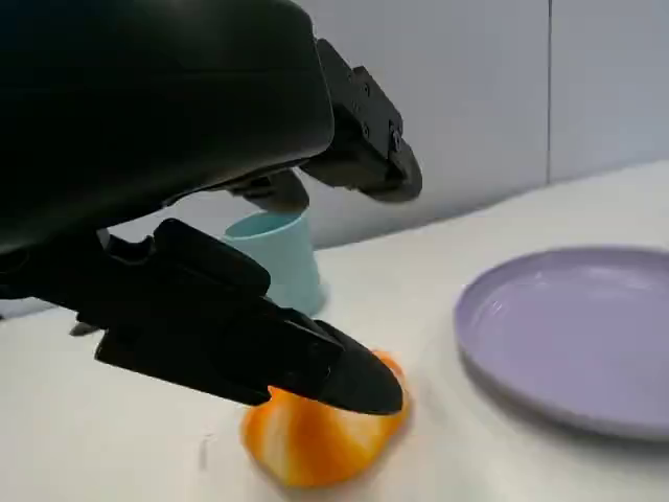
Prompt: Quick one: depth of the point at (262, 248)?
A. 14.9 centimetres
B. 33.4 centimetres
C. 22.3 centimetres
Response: B

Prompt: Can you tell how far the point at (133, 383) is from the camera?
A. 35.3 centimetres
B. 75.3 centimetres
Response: A

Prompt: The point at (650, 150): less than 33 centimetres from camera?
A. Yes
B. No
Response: B

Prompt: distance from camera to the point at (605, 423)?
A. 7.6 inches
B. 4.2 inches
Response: A

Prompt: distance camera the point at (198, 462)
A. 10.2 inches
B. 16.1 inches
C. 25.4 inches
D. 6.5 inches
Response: A

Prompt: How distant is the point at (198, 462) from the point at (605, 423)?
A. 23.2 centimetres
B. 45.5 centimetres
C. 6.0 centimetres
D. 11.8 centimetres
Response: A

